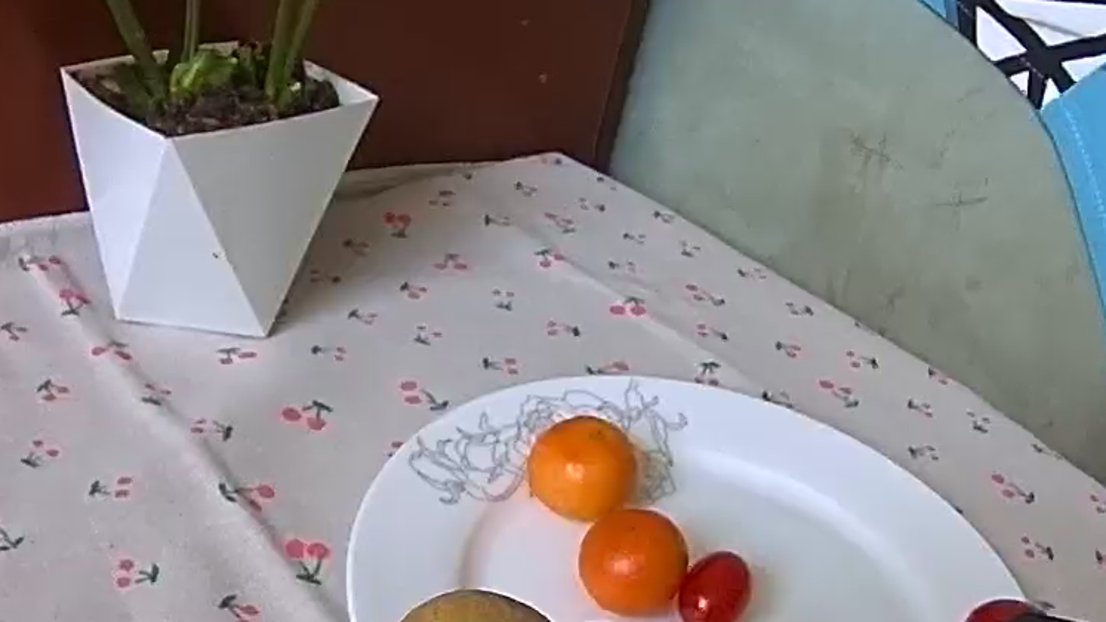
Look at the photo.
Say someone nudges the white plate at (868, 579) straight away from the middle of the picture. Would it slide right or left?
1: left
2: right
2
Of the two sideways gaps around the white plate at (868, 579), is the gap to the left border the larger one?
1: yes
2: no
1
